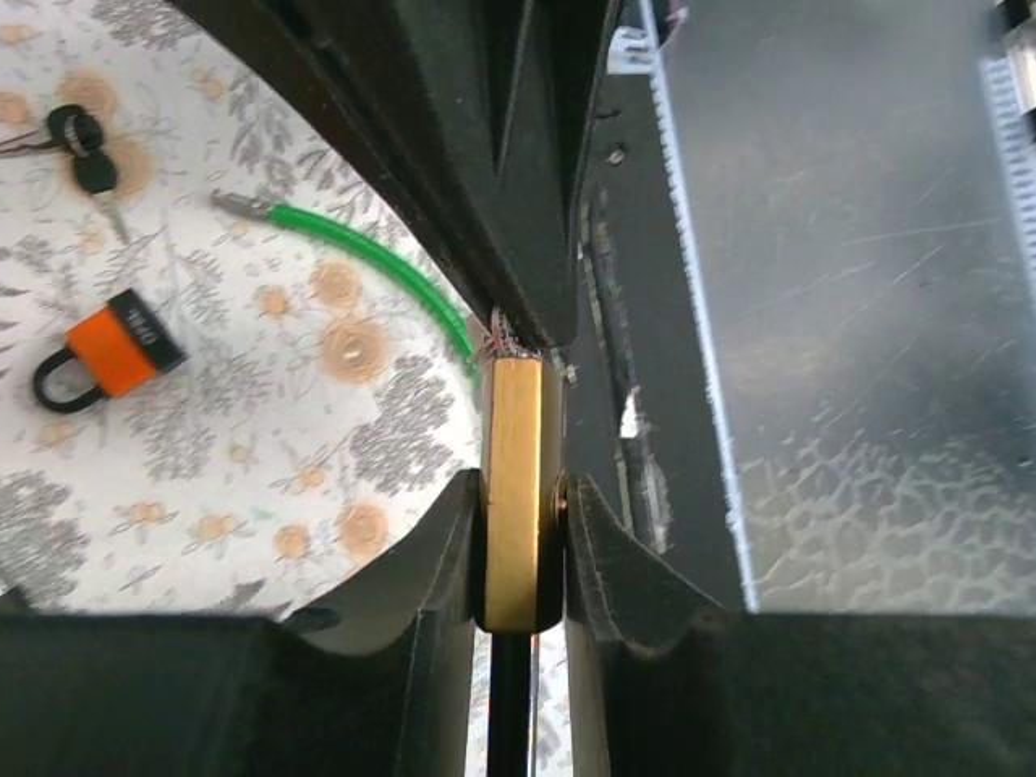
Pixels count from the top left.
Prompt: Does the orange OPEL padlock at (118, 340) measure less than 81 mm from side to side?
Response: Yes.

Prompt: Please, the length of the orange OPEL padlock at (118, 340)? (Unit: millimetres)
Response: 74

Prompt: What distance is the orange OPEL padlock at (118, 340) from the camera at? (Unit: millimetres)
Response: 361

